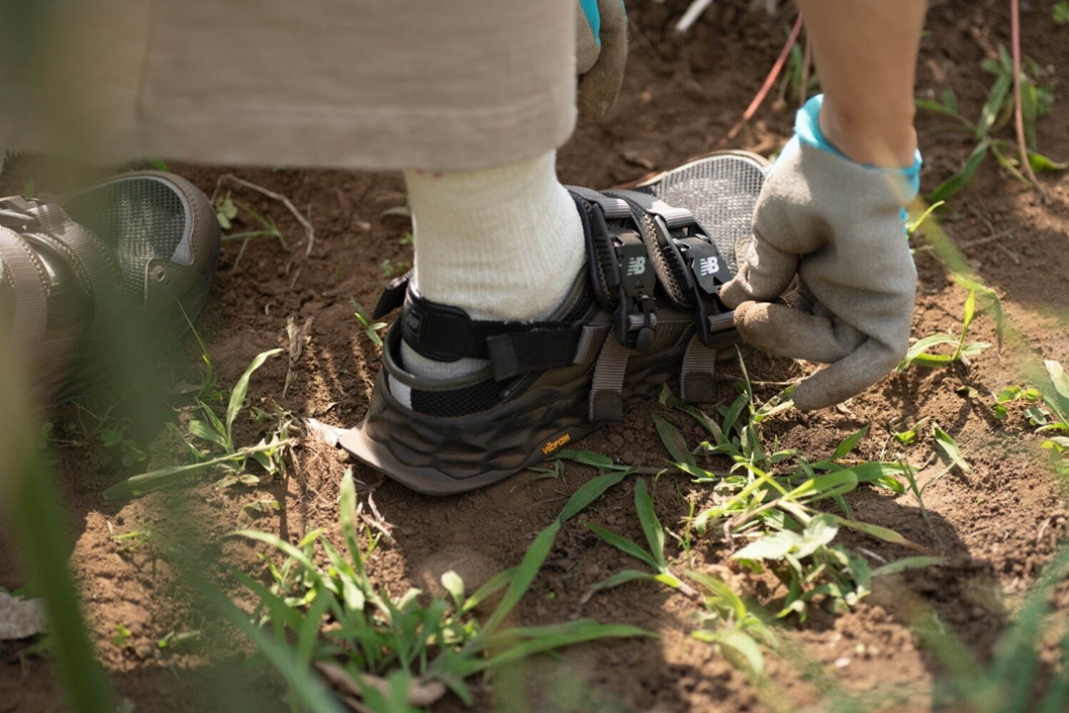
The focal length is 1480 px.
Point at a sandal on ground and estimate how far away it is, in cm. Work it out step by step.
Location: (577, 342)
Edge pixels: (375, 467), (763, 178)
Size in the image = sqrt((763 - 375)^2 + (467 - 178)^2) = 484 px
Real size: about 28.3 cm
Depth = focal length * real size / size in the image = 1480 * 28.3 / 484 = 86.5 cm
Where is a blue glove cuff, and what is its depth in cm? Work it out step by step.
Location: (823, 144)
Edge pixels: (794, 117), (920, 183)
Size in the image = sqrt((920 - 794)^2 + (183 - 117)^2) = 142 px
Real size: about 7.4 cm
Depth = focal length * real size / size in the image = 1480 * 7.4 / 142 = 77.1 cm
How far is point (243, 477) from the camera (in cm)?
86.6
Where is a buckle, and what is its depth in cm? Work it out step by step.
Location: (633, 291)
Edge pixels: (629, 230), (639, 351)
Size in the image = sqrt((639 - 629)^2 + (351 - 230)^2) = 121 px
Real size: about 7.1 cm
Depth = focal length * real size / size in the image = 1480 * 7.1 / 121 = 86.8 cm
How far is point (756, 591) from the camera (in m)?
0.790
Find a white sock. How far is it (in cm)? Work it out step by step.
Location: (493, 247)
Edge pixels: (412, 371), (552, 151)
Size in the image = sqrt((552 - 412)^2 + (371 - 151)^2) = 261 px
Real size: about 14.2 cm
Depth = focal length * real size / size in the image = 1480 * 14.2 / 261 = 80.5 cm
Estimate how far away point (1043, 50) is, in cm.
121.6
